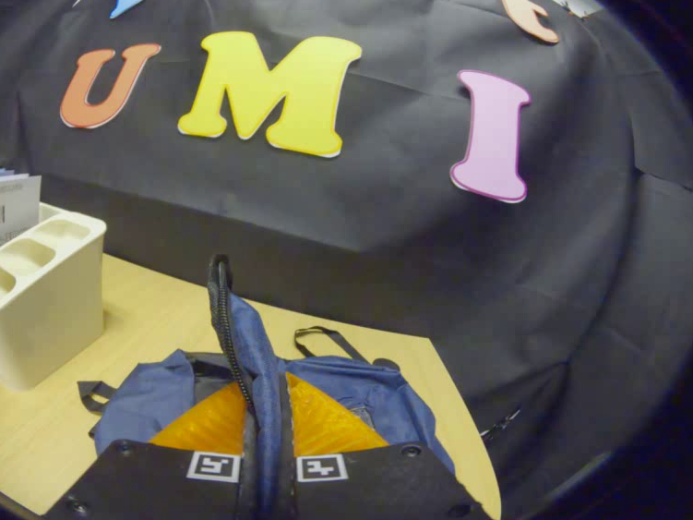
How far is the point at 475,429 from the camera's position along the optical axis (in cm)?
38.6

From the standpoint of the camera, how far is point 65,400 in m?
0.18

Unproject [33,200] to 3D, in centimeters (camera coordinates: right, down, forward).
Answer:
(-41.5, -9.0, 22.1)

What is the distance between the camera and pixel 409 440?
10.84 inches

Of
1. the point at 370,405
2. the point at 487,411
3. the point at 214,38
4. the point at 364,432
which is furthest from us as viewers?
the point at 487,411

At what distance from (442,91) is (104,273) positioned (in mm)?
835

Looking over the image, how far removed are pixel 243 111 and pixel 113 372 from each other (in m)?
0.57

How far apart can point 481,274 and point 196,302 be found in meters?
0.59

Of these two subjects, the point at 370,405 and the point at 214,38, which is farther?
the point at 214,38

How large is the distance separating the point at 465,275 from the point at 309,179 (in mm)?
391

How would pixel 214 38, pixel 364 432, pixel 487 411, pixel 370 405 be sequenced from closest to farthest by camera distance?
pixel 364 432
pixel 370 405
pixel 214 38
pixel 487 411

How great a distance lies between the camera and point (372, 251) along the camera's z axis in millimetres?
573

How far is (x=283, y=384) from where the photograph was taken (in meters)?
0.13

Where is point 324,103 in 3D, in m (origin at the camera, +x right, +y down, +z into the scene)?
(-0.025, -0.338, 0.497)

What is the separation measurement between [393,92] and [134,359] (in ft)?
2.24

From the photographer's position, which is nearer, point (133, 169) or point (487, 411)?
point (133, 169)

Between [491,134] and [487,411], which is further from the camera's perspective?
[487,411]

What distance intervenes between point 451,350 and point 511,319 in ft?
0.55

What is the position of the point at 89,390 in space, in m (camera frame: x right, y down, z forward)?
(-0.283, 0.184, 0.213)

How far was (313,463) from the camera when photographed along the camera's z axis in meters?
0.07

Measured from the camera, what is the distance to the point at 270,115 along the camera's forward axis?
1.650ft

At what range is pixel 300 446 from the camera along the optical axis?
0.264 feet

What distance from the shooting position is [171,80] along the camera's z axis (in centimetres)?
46.2
